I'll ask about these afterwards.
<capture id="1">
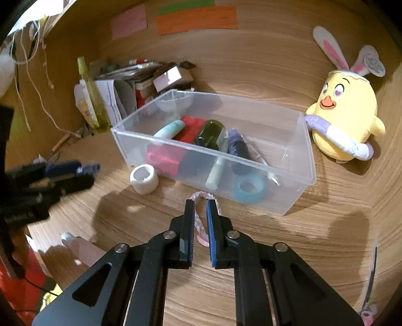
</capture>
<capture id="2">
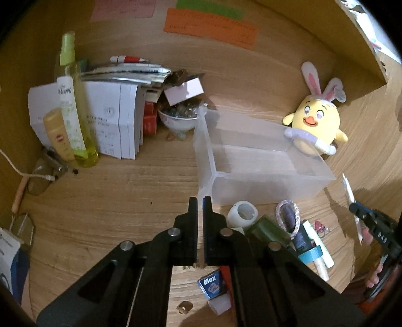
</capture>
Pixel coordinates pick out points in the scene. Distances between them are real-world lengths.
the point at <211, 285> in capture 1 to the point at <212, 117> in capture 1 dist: 277 millimeters
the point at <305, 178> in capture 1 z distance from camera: 115 millimeters
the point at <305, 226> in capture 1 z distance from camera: 151 millimeters
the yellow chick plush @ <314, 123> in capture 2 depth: 323 millimeters
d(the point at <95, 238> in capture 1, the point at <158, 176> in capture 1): 134 millimeters
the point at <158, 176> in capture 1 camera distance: 231 millimeters
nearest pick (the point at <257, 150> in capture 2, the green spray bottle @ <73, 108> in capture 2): the green spray bottle @ <73, 108> in capture 2
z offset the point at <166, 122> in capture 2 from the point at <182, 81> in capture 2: 44 millimeters
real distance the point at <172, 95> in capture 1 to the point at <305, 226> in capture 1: 324 millimeters
